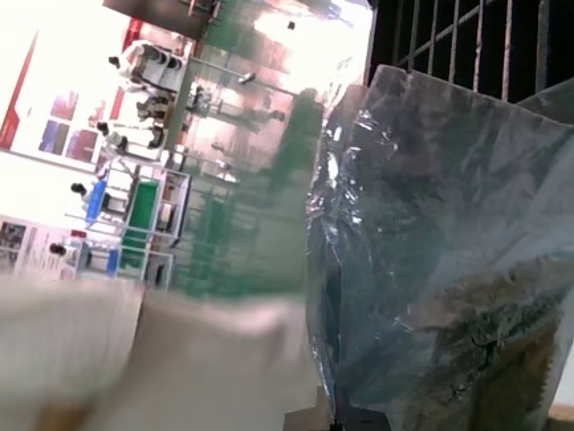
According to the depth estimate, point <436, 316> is 0.17 m from the camera.
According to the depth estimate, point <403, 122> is 0.18 m from the camera.
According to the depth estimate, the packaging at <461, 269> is 0.17 m from the camera.
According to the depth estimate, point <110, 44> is 7.21 m from the camera.
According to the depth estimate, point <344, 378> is 0.16 m from the camera.
